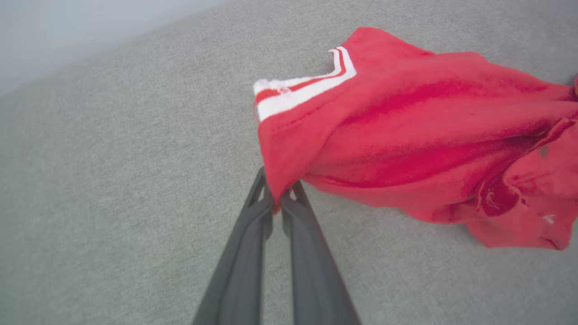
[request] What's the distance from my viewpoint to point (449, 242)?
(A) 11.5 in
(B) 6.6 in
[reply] B
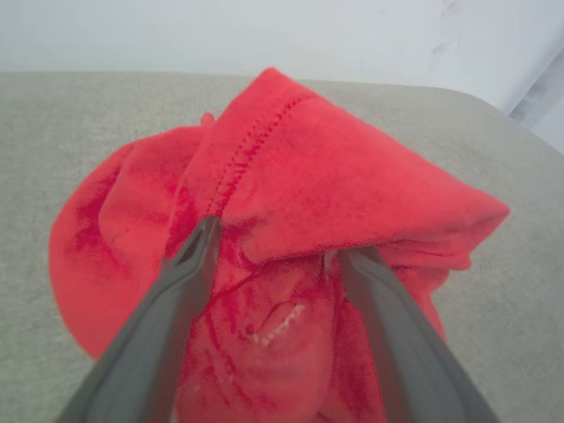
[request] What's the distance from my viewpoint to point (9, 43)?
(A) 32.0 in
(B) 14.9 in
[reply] B
